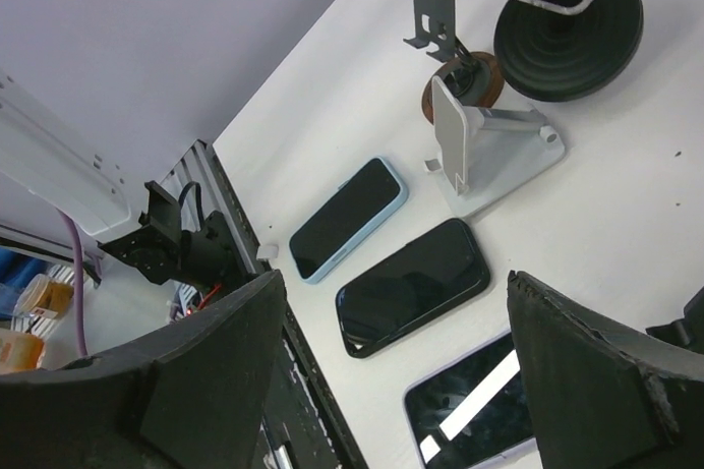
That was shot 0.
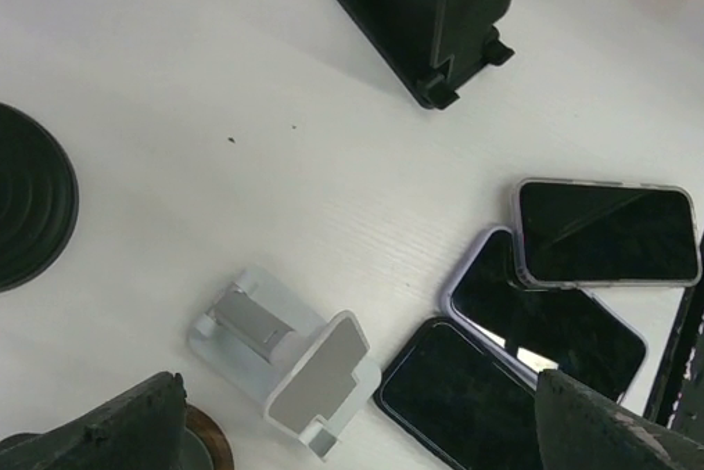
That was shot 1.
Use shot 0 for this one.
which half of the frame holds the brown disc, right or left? right
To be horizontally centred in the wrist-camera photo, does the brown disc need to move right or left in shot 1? right
